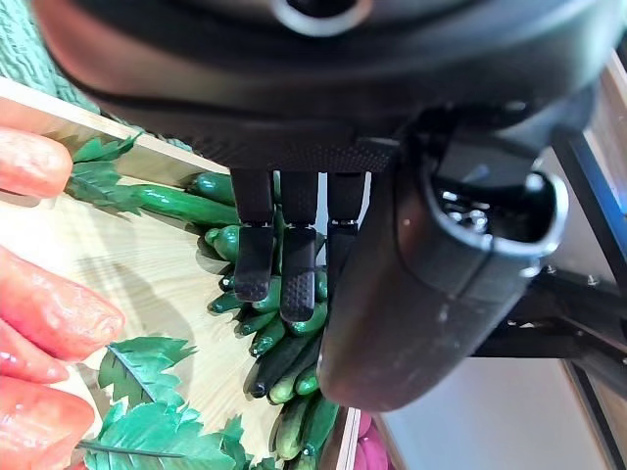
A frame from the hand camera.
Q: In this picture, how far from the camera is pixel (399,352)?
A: It's 2.7 in away.
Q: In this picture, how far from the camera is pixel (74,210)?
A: It's 9.3 in away.
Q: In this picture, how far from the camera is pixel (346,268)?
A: It's 2.8 in away.
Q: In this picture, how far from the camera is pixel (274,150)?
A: It's 2.7 in away.
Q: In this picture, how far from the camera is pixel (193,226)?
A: It's 15.8 in away.
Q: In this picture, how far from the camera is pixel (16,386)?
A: It's 5.3 in away.
